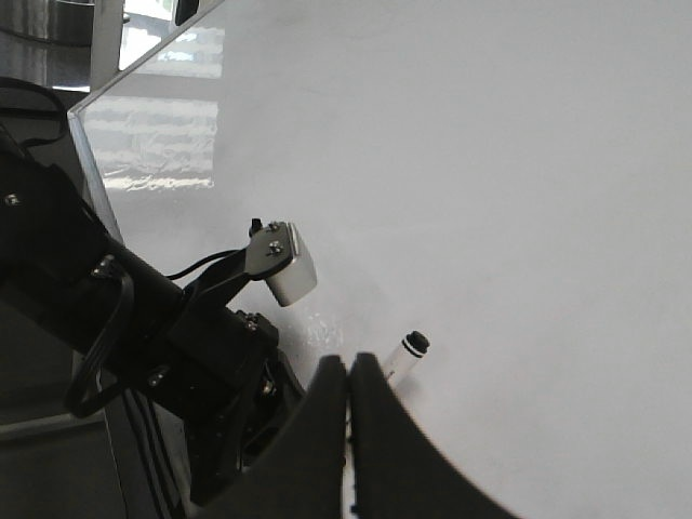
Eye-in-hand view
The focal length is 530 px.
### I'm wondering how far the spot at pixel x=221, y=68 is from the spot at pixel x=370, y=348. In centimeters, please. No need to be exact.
48

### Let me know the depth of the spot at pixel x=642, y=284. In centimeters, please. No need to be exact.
33

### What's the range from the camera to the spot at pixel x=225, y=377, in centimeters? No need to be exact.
29

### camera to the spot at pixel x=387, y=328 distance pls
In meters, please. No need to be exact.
0.39

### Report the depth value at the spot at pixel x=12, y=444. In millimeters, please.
1276

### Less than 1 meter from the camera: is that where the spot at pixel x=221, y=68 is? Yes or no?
yes

